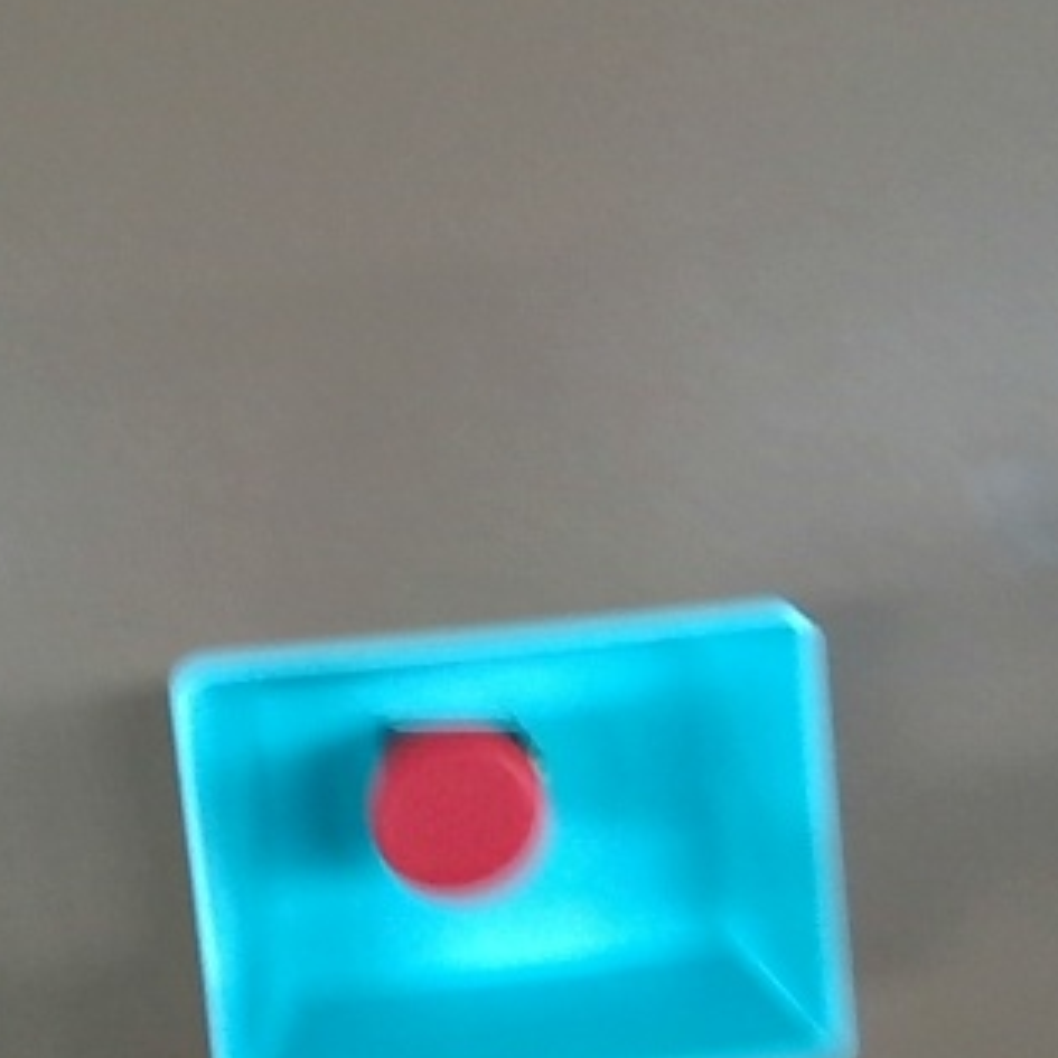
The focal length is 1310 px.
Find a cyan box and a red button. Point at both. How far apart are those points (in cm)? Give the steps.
Cyan box: at (223, 911), depth ≈ 29.7 cm
Red button: at (451, 817), depth ≈ 28.5 cm
Offset across the image ≈ 5.8 cm
Depth offset = 29.7 − 28.5 = 1.2 cm
Total distance = √(offset across the image² + depth offset²) = √(5.8² + 1.2²) = 5.9 cm
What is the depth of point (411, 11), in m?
0.348
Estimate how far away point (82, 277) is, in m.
0.345
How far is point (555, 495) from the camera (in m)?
0.358
